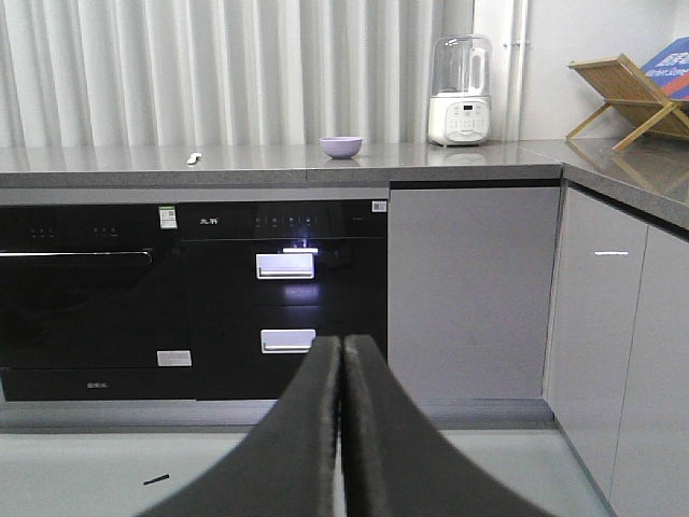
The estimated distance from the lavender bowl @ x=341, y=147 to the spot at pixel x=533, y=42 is 0.866 m.
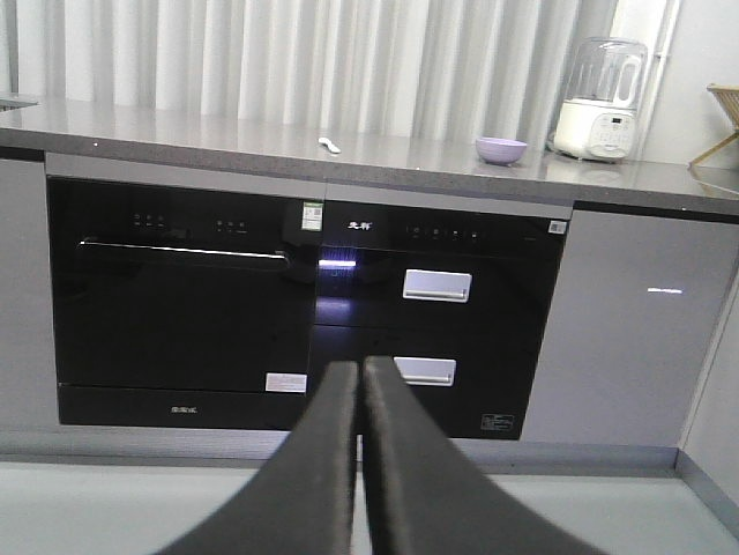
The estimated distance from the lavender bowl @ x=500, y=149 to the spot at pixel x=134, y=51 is 1.135 m.
